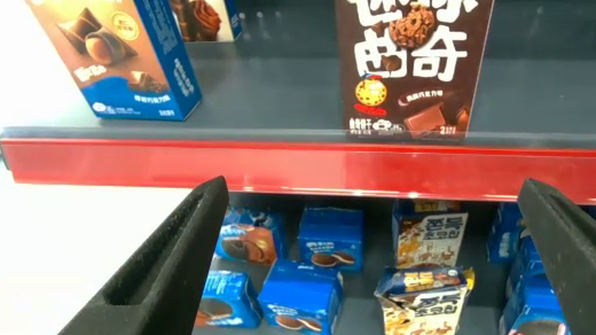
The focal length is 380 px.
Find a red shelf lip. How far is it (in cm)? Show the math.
Location: (344, 161)
Opposite edges: (355, 194), (356, 144)
Apparent size = √((356 − 355)² + (194 − 144)²) = 50 px
Physical size ≈ 4.0 cm
Distance = focal length × physical size ÷ apparent size = 380 × 4.0 ÷ 50 = 30.4 cm
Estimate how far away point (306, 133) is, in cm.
28.5
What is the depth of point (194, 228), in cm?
10.1
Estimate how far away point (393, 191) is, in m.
0.289
